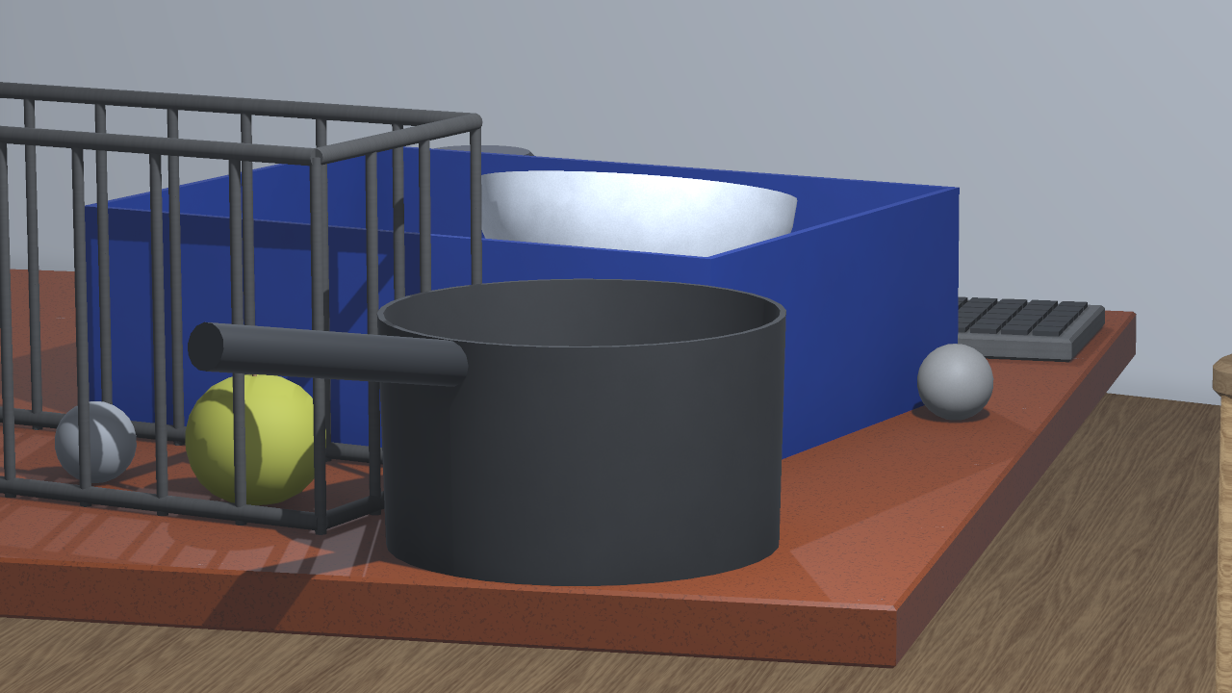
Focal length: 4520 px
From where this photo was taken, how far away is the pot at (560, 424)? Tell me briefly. Roughly 2.12 m from the viewpoint.
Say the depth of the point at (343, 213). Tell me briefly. 2.76 m from the camera.
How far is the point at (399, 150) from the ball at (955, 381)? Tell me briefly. The distance is about 0.35 m.
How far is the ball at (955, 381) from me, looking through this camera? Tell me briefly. I'd say 2.51 m.
